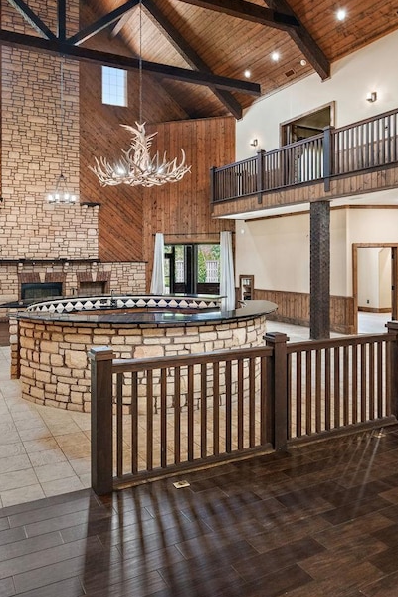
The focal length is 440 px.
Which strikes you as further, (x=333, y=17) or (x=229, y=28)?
(x=229, y=28)

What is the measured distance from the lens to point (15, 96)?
33.5 ft

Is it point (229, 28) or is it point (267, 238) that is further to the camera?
point (267, 238)

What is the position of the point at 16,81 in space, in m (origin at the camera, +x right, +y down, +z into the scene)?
(-4.56, -5.42, 10.18)

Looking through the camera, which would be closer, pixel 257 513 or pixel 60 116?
pixel 257 513

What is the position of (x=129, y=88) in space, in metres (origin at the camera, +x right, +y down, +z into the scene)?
(-1.95, -5.89, 11.73)

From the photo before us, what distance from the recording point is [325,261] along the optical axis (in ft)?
28.6

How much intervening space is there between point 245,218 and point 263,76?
3688 mm

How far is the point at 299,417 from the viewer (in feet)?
10.9

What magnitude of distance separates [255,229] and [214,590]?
1076cm

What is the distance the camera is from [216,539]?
239cm

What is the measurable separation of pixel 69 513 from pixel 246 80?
10934 millimetres

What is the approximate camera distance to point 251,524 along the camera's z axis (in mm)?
2536

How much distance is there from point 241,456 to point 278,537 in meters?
0.86

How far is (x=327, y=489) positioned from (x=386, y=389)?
1459mm

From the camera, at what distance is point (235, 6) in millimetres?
7750

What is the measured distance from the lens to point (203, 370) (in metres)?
3.05

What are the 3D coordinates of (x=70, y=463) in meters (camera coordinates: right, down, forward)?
(-0.95, 1.19, 3.25)

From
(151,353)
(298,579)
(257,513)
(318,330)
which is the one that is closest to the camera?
(298,579)

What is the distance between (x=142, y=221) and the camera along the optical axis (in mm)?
12215

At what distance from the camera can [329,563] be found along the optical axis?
7.40 feet

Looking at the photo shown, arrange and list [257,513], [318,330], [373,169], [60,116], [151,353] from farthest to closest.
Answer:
[60,116], [318,330], [373,169], [151,353], [257,513]

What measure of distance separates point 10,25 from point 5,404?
9.86 m
